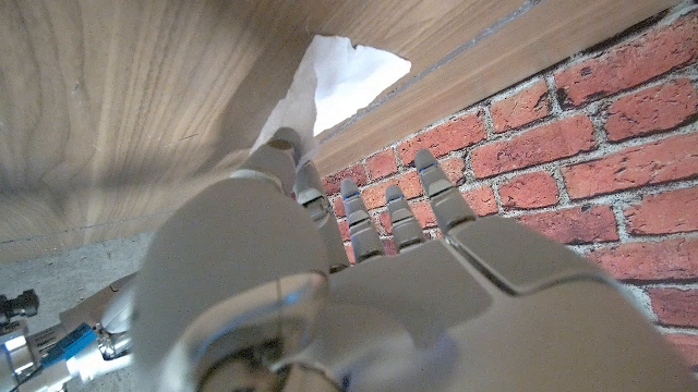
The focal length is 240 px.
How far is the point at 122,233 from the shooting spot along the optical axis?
0.58 metres

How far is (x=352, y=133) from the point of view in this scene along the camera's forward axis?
406mm

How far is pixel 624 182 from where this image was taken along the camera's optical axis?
374mm

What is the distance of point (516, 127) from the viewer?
0.45 metres

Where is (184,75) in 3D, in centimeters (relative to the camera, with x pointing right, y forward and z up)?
(-10.4, 15.8, 7.6)

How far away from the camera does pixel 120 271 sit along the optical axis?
627mm

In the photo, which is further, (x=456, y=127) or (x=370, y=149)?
(x=370, y=149)

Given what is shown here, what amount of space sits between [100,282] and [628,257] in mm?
1073

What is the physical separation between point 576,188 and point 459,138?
0.20m

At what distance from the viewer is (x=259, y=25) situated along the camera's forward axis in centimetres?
13.9

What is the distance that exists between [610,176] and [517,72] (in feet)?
0.69

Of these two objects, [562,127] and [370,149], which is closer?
[562,127]

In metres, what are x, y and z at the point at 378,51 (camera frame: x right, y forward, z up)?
(0.029, 0.199, 0.114)

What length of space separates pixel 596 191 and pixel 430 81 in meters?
0.34

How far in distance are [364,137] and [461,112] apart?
0.21 meters

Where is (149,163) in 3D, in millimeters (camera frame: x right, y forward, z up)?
(-213, 267, 39)

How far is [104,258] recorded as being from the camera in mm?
607

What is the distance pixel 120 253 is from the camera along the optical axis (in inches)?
24.88

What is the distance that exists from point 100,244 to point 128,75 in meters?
0.68

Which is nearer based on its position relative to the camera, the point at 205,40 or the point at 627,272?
the point at 205,40

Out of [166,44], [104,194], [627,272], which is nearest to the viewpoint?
[166,44]

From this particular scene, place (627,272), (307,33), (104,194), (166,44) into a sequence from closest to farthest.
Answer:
(166,44), (307,33), (104,194), (627,272)

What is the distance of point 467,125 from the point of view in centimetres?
49.3
